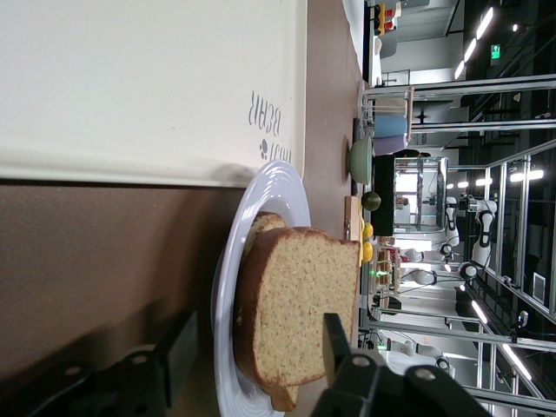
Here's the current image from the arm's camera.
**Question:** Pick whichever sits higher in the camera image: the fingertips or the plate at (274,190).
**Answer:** In the camera image, the plate at (274,190) appears higher than the fingertips.

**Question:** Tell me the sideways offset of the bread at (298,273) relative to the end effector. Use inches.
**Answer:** About 0.9 inches right.

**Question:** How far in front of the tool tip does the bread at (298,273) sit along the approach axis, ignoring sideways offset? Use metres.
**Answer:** 0.072 metres or so.

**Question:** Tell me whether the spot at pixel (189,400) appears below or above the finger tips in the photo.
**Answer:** The spot at pixel (189,400) appears below the finger tips in the photo.

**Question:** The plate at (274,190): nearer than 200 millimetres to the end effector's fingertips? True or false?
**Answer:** true

